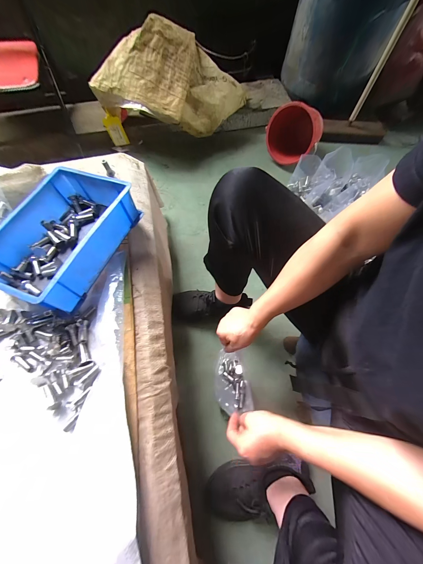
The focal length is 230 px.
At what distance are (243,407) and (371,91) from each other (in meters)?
1.411

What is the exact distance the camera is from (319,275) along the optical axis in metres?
0.330

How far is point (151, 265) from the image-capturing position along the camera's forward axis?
451 millimetres

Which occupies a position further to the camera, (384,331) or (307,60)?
(307,60)

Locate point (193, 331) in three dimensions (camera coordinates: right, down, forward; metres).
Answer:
(-0.055, 0.149, 0.675)

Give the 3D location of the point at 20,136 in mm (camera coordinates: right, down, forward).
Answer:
(-677, -516, 800)

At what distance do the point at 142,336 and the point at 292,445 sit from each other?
27.4 centimetres

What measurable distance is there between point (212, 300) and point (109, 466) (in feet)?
1.261

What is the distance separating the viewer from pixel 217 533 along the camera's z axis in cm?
52.0

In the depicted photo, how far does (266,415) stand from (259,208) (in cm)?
33.0

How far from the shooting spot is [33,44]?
67.0cm

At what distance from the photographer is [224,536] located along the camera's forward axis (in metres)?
0.510

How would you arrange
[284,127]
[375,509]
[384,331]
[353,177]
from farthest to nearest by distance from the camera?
1. [284,127]
2. [353,177]
3. [375,509]
4. [384,331]

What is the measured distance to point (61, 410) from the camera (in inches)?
12.37

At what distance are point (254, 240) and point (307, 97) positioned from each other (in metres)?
1.052

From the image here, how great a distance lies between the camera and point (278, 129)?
890 millimetres

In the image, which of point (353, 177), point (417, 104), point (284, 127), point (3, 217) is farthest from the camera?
point (417, 104)

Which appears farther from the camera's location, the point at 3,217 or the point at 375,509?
the point at 3,217

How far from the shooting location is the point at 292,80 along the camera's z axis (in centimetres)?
100.2

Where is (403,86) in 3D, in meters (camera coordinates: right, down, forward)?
(0.951, -0.967, 1.119)

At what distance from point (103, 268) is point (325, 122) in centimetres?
104.7

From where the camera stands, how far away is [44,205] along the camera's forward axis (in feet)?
1.369

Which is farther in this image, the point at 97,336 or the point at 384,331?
the point at 97,336
